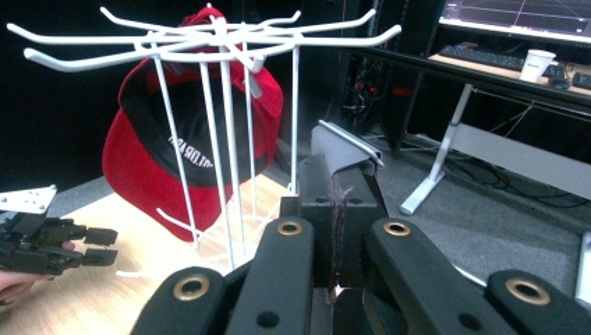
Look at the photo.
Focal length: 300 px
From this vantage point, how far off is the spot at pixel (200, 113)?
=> 39.6 cm.
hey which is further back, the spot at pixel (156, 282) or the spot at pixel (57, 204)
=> The spot at pixel (57, 204).
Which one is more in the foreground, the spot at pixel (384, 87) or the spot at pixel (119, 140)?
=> The spot at pixel (119, 140).
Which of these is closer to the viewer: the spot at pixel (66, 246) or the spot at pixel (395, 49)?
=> The spot at pixel (66, 246).
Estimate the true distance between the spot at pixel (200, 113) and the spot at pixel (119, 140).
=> 10.2 cm.
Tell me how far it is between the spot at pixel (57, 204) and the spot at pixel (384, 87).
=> 192.7 cm.
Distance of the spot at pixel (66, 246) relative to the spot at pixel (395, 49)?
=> 194.7 cm.
